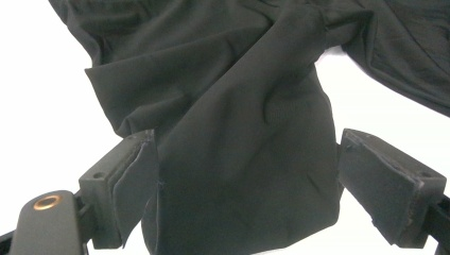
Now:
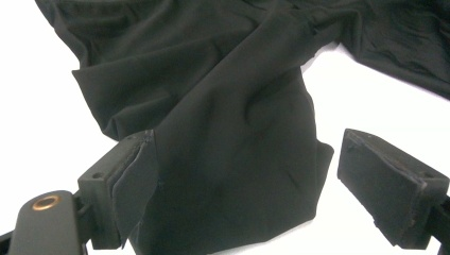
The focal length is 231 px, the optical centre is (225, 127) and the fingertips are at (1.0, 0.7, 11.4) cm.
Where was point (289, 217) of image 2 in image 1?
[309, 221]
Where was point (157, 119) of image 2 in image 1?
[173, 120]
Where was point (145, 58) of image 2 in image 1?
[158, 56]
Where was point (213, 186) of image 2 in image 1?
[229, 187]
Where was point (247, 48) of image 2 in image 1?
[262, 46]
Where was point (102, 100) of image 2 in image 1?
[115, 99]
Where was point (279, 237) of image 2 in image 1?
[300, 242]
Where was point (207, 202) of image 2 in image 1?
[224, 205]
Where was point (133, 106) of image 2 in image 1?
[146, 106]
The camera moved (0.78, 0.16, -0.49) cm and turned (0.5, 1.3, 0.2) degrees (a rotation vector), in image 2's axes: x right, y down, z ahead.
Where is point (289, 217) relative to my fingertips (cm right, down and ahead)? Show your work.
In image 1: (309, 221)
Lens distortion: small
Without the rotation = (309, 221) rotated by (-0.5, -1.3, -0.2) degrees = (304, 222)
Parallax in x = 304 − 289 = 15 px
Pixels from centre = 304 − 225 = 79 px
Depth = (focal length × move right − pixels from centre × move ahead) / parallax = (231 × 0.78 − 79 × (-0.49)) / 15 = (180.18 − (-38.71)) / 15 = 218.89 / 15 = 14.6 cm
Right of the camera = (x − centre x) × depth / focal length = (289 − 225) × 14.6 / 231 = 4.0 cm
Down from the camera = (y − centre y) × depth / focal length = (217 − 127) × 14.6 / 231 = 5.7 cm
From the fingertips = (right, down, depth) − fingertips = (4.0, 5.7, 14.6) − (1.0, 0.7, 11.4) = (3.0, 5.0, 3.2) cm
Is that point where the fingertips would close? no
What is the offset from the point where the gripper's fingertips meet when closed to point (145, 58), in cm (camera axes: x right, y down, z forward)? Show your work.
In image 1: (158, 56)
Lens distortion: small
Without the rotation = (158, 56) rotated by (-0.5, -1.3, -0.2) degrees = (152, 58)
Parallax in x = 152 − 145 = 7 px, too small to triangulate
Estimated depth ≈ 19.1 cm
Right of the camera = (x − centre x) × depth / focal length = (145 − 225) × 19.1 / 231 = -6.6 cm
Down from the camera = (y − centre y) × depth / focal length = (58 − 127) × 19.1 / 231 = -5.7 cm
From the fingertips = (right, down, depth) − fingertips = (-6.6, -5.7, 19.1) − (1.0, 0.7, 11.4) = (-7.6, -6.4, 7.7) cm
Is that point where the fingertips would close? no
